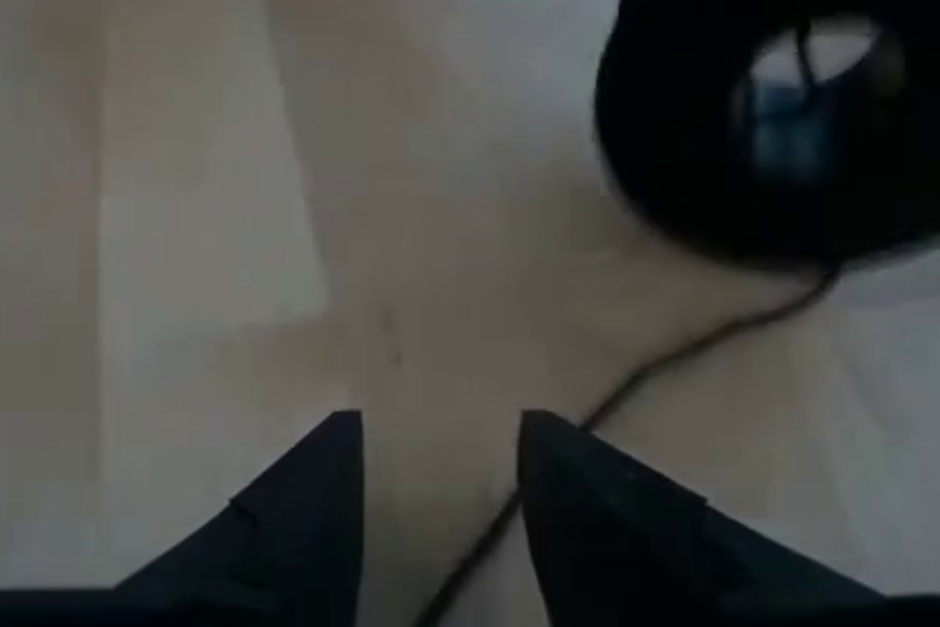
Is the small black spool positioned less than 60 mm from the arm's fingertips?
[A] No
[B] Yes
Answer:
A
